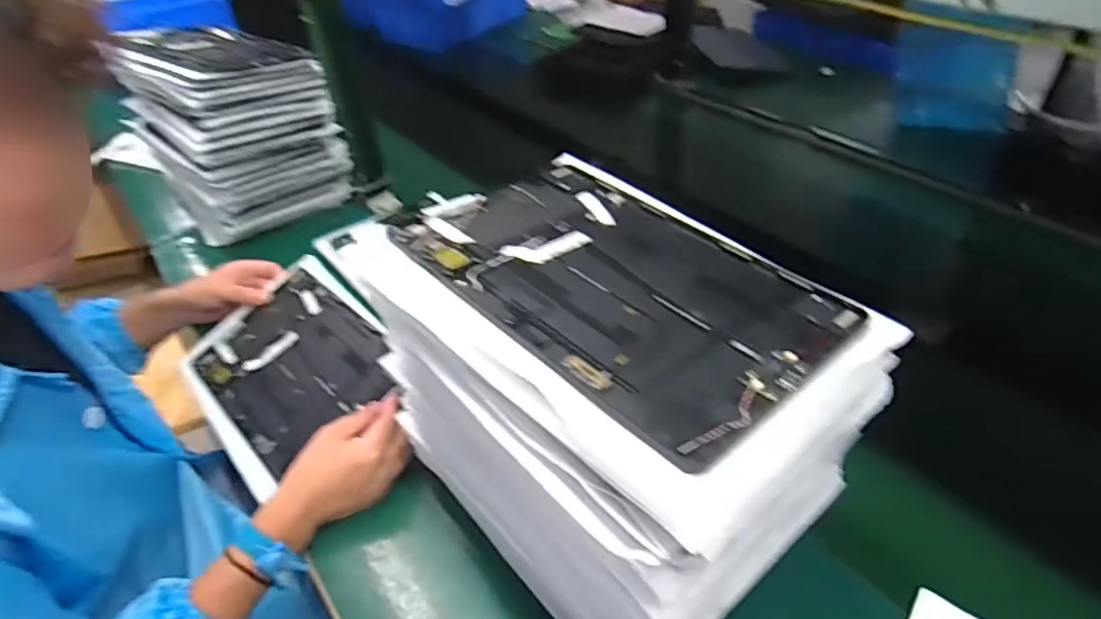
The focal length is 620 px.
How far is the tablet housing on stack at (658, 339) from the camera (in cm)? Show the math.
Opposite edges: (398, 235), (864, 318)
Actual span ≈ 29.2 cm
Span in the image = √((864 − 398)² + (318 − 235)²) = 473 px
Distance = focal length × actual span ÷ span in the image = 620 × 29.2 ÷ 473 = 38.3 cm
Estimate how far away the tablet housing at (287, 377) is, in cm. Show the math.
Opposite edges: (213, 435), (364, 307)
Actual span ≈ 21.8 cm
Span in the image = √((364 − 213)² + (435 − 307)²) = 198 px
Distance = focal length × actual span ÷ span in the image = 620 × 21.8 ÷ 198 = 68.3 cm
